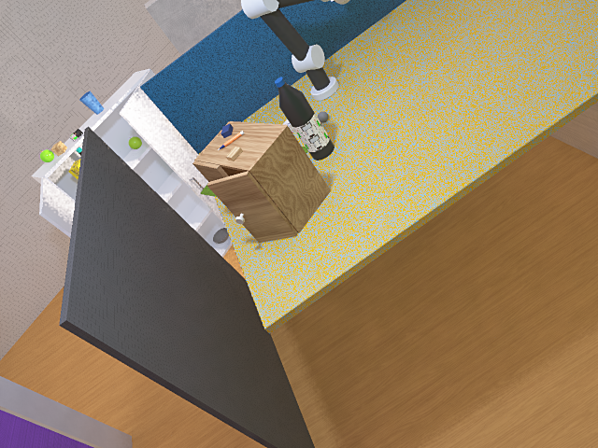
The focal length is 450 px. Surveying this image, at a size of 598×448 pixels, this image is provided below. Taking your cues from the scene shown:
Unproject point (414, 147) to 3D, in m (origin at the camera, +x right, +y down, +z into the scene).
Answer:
(0.351, -0.232, 1.360)

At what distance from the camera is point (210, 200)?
2655 millimetres

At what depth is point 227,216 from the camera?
1.636 metres

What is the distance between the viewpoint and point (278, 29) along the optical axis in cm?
161.1

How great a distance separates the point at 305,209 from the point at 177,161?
1339 millimetres

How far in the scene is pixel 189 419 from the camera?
2.251 m

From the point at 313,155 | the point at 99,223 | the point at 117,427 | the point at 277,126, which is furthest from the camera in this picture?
the point at 117,427

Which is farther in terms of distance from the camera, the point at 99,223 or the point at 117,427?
the point at 117,427

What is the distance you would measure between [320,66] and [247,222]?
0.766m

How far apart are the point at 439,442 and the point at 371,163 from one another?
1.041 m

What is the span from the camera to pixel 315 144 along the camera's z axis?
1.519 metres

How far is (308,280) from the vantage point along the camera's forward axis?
1.225m

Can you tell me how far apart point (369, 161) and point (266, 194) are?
1.226 feet

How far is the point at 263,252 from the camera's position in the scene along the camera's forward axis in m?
1.401

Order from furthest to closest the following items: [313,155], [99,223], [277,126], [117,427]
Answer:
[117,427], [313,155], [99,223], [277,126]

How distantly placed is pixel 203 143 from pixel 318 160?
811mm

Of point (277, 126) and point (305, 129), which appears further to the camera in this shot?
point (305, 129)

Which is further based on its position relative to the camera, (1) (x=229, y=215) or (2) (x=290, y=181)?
(1) (x=229, y=215)

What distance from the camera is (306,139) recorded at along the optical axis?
1.509m

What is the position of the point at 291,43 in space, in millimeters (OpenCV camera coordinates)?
(-26, -673, 1664)

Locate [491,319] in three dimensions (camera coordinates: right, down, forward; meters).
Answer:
(0.778, 0.388, 1.810)

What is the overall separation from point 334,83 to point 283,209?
751 millimetres

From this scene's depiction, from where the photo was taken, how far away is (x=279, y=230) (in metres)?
1.359
